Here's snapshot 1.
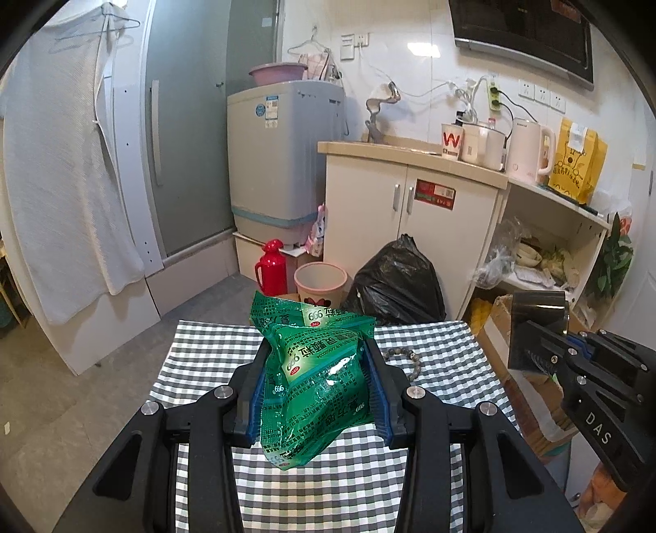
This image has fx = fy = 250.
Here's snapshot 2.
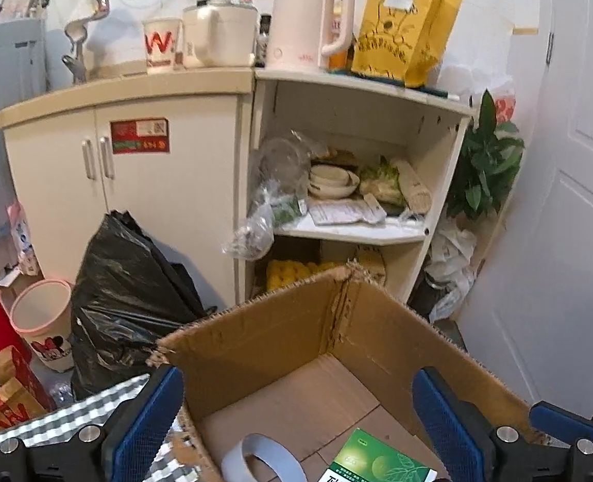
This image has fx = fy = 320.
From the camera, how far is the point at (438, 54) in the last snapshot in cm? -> 62.1 cm
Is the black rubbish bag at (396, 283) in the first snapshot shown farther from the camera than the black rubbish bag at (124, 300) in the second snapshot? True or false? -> True
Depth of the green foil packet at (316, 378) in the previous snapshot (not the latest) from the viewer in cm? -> 9.1 cm
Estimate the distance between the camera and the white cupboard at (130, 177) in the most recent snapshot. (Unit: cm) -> 65.1 cm
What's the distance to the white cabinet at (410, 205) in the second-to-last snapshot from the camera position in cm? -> 85.7 cm
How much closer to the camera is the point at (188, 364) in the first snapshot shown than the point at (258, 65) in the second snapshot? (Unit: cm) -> 30.9 cm
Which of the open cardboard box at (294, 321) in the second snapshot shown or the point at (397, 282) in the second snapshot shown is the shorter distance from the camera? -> The open cardboard box at (294, 321) in the second snapshot shown
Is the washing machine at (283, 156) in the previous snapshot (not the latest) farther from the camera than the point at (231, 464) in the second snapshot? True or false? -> True
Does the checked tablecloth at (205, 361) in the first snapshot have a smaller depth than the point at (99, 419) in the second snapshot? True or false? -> False
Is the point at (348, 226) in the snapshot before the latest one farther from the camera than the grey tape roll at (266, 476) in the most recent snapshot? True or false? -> True
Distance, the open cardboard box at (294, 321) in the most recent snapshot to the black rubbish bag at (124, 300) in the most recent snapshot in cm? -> 51.5 cm
